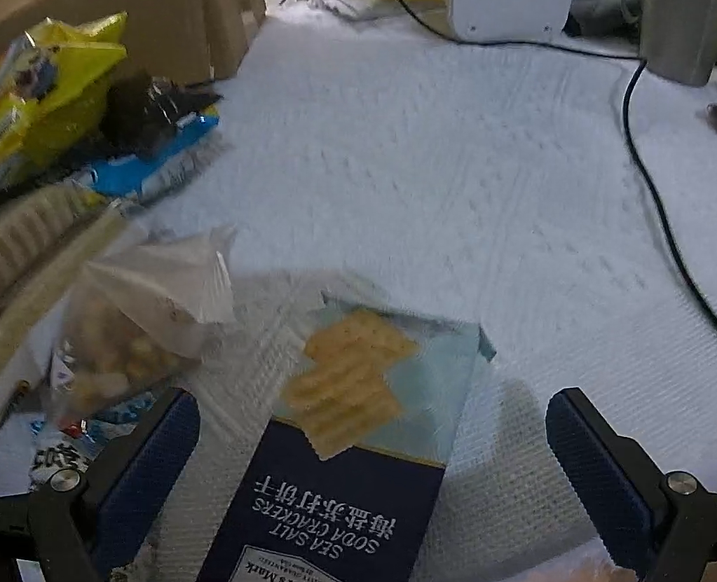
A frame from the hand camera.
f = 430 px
Operator: Does the point at <410, 477> appear closer to the camera than the point at <130, 401> in this picture?
(a) No
(b) Yes
Robot: (b)
Operator: Checking: how far is the point at <542, 568> from my camera right now?
(a) 10 centimeters
(b) 20 centimeters
(c) 14 centimeters
(d) 7 centimeters
Robot: (a)
Operator: How far does the camera sit from the point at <162, 50>?
(a) 28 centimeters
(b) 54 centimeters
Robot: (a)
Operator: please estimate depth for the point at <415, 422>
(a) 11 centimeters
(b) 16 centimeters
Robot: (a)
Operator: What's the z-distance of the point at <412, 497> from the camera?
(a) 5 centimeters
(b) 10 centimeters
(c) 20 centimeters
(d) 40 centimeters
Robot: (b)
Operator: Depth estimate for the point at <432, 389>, please.
(a) 3 centimeters
(b) 12 centimeters
(c) 24 centimeters
(d) 6 centimeters
Robot: (b)
